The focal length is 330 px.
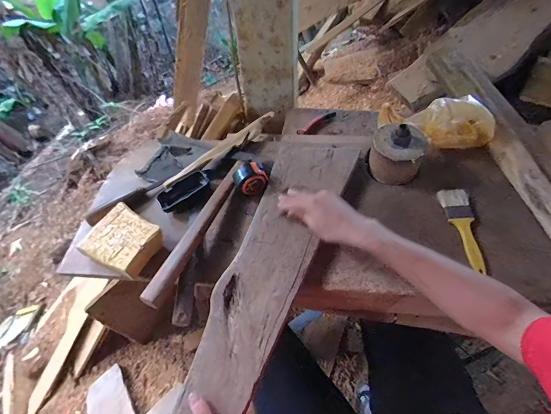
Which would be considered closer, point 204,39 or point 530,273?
point 530,273

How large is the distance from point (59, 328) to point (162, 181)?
56.86 inches

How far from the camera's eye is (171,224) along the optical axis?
662mm

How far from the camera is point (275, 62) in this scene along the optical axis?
887 millimetres

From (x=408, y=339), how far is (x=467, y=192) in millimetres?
439

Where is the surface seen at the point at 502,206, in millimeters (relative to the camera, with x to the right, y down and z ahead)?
(419, 0, 600)

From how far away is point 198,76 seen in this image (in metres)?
1.11

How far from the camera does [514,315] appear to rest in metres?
0.42

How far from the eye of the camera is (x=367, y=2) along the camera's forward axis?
2323mm

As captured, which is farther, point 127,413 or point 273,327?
point 127,413

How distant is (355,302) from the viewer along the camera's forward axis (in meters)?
0.58

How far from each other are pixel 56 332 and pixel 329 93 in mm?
2246

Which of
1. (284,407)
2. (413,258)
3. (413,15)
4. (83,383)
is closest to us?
(413,258)

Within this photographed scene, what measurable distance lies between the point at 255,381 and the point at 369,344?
0.55m

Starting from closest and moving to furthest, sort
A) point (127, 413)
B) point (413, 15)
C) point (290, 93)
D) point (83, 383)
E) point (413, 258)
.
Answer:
point (413, 258) < point (290, 93) < point (127, 413) < point (83, 383) < point (413, 15)

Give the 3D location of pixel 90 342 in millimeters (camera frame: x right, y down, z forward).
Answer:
(-839, 611, 1471)

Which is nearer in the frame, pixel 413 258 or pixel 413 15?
pixel 413 258

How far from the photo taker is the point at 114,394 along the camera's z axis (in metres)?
1.21

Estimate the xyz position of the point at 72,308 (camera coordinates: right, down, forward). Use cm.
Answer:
(-105.3, 52.6, 168.3)

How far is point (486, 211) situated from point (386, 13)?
7.699ft

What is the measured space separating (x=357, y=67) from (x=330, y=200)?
231.3 cm

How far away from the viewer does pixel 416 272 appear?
481 millimetres

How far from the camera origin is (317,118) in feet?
2.98
